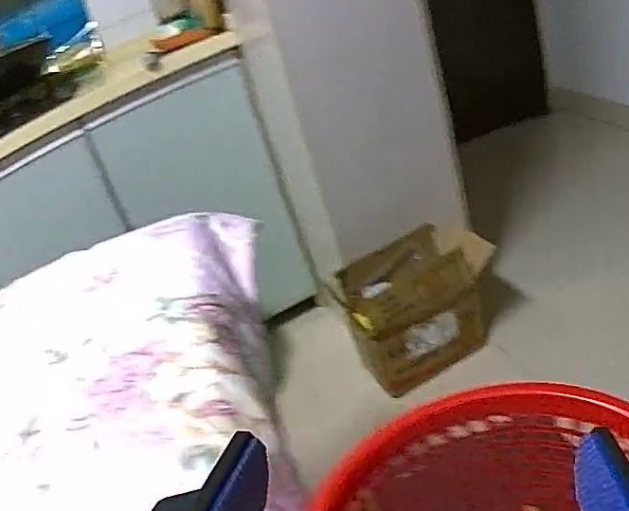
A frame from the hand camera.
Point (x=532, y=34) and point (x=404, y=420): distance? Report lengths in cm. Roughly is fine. 232 cm
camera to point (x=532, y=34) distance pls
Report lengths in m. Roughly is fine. 2.21 m
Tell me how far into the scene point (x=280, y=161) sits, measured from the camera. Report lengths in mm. 1357 mm
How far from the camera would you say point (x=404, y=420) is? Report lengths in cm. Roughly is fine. 30 cm
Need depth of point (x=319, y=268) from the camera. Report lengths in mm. 1449 mm
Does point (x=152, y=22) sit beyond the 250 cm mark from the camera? no
